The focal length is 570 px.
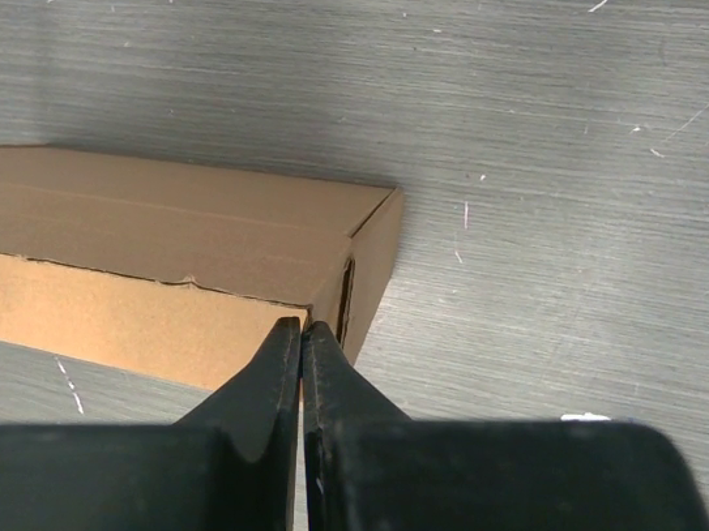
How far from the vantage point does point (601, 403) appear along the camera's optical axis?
1.201 feet

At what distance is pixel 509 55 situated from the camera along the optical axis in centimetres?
33.4

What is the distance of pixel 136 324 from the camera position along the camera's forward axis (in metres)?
0.178

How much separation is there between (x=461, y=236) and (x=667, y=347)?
0.139 metres

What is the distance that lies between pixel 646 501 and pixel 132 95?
0.402 m

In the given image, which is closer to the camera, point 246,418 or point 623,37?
point 246,418

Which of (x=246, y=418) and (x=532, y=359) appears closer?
(x=246, y=418)

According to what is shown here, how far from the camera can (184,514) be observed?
32 millimetres

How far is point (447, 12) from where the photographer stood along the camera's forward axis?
334mm

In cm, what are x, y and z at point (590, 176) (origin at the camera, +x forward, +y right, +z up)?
(34.1, 13.7, 5.2)

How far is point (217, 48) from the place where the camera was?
1.177 ft

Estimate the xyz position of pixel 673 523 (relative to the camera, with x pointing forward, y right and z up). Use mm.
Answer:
(32, 17, -14)

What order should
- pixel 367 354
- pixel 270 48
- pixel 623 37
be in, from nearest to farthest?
pixel 623 37 → pixel 270 48 → pixel 367 354

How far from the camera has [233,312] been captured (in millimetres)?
169

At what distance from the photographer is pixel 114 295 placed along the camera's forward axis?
175 mm

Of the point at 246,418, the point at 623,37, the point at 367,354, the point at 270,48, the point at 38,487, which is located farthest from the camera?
the point at 367,354

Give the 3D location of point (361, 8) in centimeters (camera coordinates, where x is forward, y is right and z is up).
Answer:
(34.1, 0.3, 15.6)

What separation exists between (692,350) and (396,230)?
191mm

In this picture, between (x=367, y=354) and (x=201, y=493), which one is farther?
(x=367, y=354)

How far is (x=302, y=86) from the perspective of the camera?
356mm

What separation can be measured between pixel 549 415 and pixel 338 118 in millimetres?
233

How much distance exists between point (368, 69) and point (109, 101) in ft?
0.594
